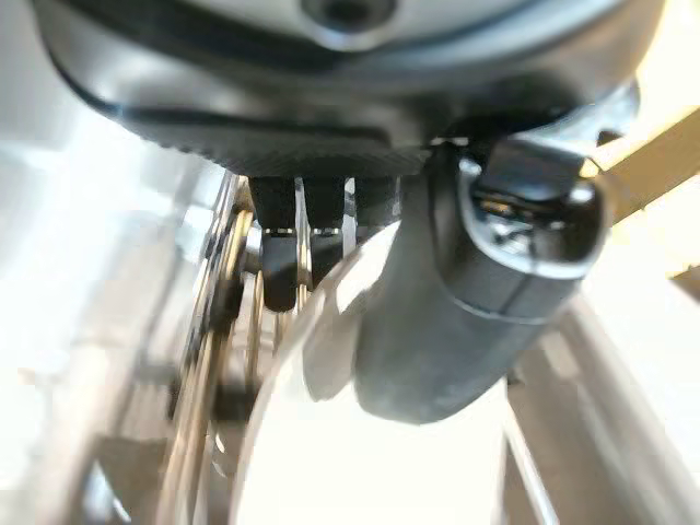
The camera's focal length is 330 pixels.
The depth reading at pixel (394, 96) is 49mm.
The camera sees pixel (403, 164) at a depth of 70mm.
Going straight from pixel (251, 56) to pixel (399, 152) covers 30mm.
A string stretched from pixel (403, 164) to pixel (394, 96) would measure 22mm.
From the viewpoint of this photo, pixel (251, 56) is 45mm away.
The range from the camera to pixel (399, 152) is 64mm.
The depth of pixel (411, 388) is 86mm.
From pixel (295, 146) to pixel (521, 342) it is 56mm.
